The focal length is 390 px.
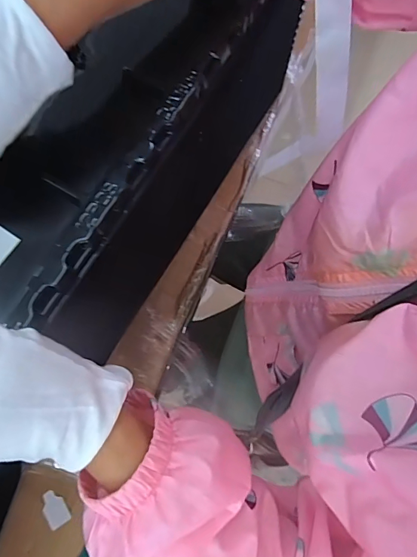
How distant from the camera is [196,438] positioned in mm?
223

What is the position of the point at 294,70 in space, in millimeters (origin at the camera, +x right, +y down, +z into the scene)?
(97, -236, 442)

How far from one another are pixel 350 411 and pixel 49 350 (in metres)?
0.164

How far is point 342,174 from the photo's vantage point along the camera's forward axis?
9.84 inches

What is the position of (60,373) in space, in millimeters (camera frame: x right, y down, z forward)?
(-67, 42, 175)

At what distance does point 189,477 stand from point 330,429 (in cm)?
8.4

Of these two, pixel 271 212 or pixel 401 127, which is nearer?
pixel 401 127

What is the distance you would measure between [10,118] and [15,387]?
0.383 ft

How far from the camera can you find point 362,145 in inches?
9.14

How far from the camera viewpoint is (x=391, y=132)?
0.714 ft

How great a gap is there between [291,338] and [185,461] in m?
0.225

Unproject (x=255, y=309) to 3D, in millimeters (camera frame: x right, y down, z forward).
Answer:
(55, 35, 467)

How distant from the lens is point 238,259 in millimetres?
636

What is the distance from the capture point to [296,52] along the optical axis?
1.388 ft

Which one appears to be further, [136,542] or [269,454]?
[269,454]

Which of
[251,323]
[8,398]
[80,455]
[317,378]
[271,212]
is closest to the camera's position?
[8,398]

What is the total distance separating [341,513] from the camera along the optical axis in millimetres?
234

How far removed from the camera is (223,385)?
20.98 inches

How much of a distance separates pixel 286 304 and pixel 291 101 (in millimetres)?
255

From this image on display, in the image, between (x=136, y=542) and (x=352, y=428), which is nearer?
(x=136, y=542)

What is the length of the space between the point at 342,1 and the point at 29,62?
0.578ft

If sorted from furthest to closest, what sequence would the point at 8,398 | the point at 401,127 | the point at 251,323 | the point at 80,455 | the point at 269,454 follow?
the point at 269,454, the point at 251,323, the point at 401,127, the point at 80,455, the point at 8,398

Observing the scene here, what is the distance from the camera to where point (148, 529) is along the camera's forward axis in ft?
0.633
